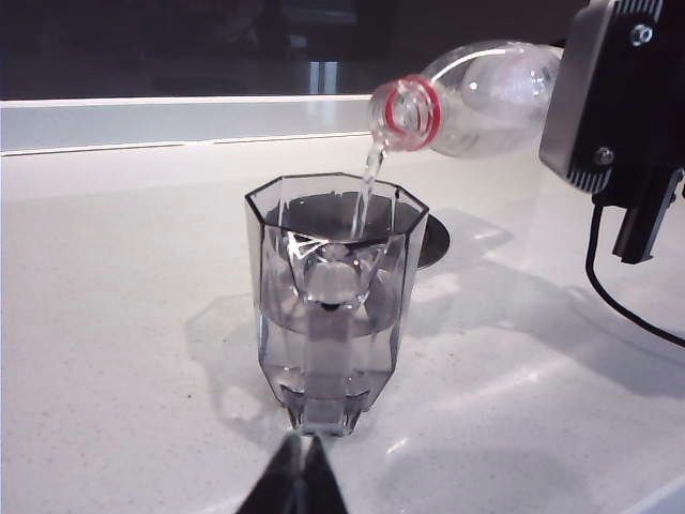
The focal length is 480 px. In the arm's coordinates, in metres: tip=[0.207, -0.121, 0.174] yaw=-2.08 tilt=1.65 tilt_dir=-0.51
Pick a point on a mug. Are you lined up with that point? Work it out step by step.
Mug: at (333, 300)
Going straight down, the gripper lands: below the picture
Error right in the picture ~ 0.003 m
Error up in the picture ~ 0.092 m
Picture right, in the arm's axes = (cos(yaw), sin(yaw)) = (cos(-2.08), sin(-2.08)) = (-0.487, -0.873)
Picture up, in the arm's axes = (-sin(yaw), cos(yaw)) = (0.873, -0.487)
Move = error right * picture right + error up * picture up = 0.003 * (-0.487, -0.873) + 0.092 * (0.873, -0.487) = (0.079, -0.047) m
Target = tip + move = (0.207, -0.121) + (0.079, -0.047) = (0.286, -0.168) m
Length of the move = sqrt(0.079**2 + (-0.047)**2) = 0.092 m
Lined up (within 0.02 m)? 0.092 >= 0.02, so no
